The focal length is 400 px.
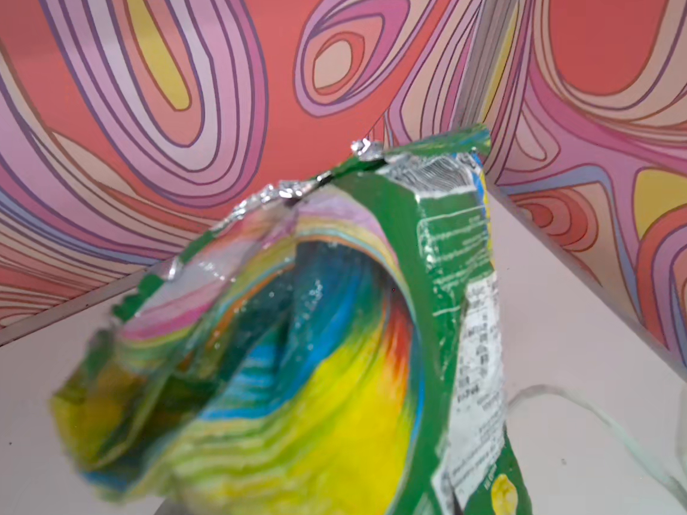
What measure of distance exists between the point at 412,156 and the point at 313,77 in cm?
47.4

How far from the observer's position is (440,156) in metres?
0.104

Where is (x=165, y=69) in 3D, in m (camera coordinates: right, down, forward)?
(-0.181, -0.180, 0.439)

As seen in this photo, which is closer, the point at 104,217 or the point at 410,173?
the point at 410,173

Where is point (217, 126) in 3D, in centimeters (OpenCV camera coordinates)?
(-15.0, -14.8, 50.8)

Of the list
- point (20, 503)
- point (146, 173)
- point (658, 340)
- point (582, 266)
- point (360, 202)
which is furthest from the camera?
point (582, 266)

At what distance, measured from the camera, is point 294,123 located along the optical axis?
561 millimetres

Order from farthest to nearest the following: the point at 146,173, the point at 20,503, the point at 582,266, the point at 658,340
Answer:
the point at 582,266 → the point at 658,340 → the point at 146,173 → the point at 20,503

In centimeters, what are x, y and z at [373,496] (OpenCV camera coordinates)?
(0.5, 3.5, 6.2)

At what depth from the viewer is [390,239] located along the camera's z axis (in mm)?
82

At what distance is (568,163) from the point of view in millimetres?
586

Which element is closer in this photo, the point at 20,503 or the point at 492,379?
the point at 492,379

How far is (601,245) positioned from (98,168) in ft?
2.213

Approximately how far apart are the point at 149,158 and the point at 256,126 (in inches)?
5.16

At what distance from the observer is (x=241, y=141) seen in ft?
1.765

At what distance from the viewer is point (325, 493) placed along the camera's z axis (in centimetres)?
6.1

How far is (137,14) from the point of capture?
39.7 cm

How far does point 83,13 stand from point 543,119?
575 mm

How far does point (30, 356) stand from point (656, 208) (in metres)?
0.781

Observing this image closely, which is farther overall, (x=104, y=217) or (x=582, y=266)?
(x=582, y=266)

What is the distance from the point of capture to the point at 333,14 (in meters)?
0.490

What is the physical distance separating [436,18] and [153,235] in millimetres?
480

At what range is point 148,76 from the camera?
17.08 inches
